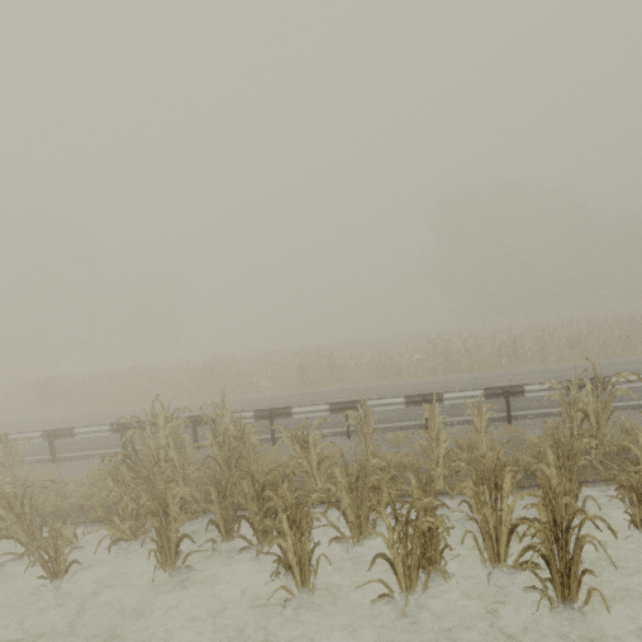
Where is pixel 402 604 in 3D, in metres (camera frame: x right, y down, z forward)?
(0.96, 3.34, 4.51)

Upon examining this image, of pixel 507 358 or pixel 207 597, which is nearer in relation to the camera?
pixel 207 597

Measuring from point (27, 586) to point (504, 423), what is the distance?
33.0 ft

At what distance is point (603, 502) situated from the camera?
620 cm

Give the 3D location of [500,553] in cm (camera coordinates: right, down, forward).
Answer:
(225, 291, 471)

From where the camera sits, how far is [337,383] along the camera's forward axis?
67.6 ft

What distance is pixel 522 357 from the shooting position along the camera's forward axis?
20.3 metres

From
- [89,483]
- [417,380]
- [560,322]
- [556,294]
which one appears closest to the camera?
[89,483]

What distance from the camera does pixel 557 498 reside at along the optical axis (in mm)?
5205

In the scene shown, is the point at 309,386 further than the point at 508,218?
No

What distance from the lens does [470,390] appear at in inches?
394

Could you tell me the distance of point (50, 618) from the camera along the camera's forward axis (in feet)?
19.6

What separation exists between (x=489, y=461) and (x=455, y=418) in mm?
3551

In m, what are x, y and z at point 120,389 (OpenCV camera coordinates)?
(-10.57, 3.76, 22.52)

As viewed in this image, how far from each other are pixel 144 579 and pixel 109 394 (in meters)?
17.6

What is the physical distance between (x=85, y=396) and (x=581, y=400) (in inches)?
967

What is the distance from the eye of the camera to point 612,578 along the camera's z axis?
16.1 ft

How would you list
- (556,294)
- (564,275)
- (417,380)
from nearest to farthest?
1. (417,380)
2. (556,294)
3. (564,275)

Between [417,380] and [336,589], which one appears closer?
[336,589]

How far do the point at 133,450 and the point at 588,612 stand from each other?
7108 mm
